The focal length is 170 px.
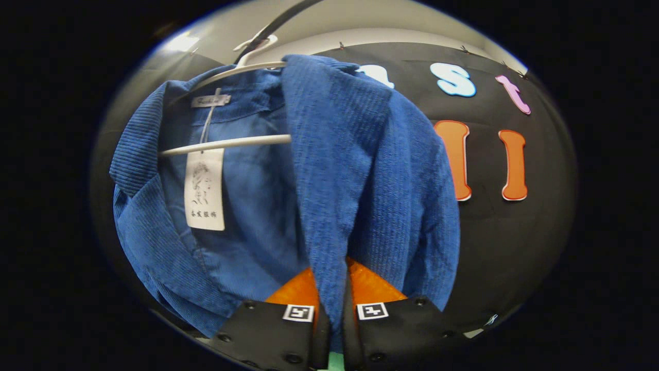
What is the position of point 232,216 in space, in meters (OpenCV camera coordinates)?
(-0.097, 0.030, 0.139)

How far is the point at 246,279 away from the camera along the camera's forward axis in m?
0.145

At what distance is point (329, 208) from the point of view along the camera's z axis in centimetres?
8.8

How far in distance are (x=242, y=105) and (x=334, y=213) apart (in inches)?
5.81

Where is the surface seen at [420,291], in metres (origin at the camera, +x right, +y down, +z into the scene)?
(0.083, 0.107, 0.106)

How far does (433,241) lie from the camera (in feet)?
0.366

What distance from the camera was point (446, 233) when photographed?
0.106 m

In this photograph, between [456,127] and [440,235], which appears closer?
[440,235]

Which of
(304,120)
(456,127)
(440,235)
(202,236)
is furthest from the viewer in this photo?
(456,127)

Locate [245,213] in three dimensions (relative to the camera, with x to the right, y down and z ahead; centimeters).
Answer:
(-8.1, 2.6, 14.0)

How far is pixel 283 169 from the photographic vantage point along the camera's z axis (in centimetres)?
14.8

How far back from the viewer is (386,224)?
10.1cm

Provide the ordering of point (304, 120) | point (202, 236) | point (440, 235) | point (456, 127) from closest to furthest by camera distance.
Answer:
point (304, 120) → point (440, 235) → point (202, 236) → point (456, 127)

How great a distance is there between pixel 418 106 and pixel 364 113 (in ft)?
1.873

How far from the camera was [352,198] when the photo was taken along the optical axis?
10.0 cm

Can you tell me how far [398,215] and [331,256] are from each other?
5.2 centimetres

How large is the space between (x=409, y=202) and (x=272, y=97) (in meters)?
0.168

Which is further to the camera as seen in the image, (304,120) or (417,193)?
(417,193)

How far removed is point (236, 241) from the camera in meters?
0.145

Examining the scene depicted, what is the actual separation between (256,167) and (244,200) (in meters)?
0.037

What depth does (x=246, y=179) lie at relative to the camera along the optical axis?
13.8cm

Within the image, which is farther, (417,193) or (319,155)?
(417,193)
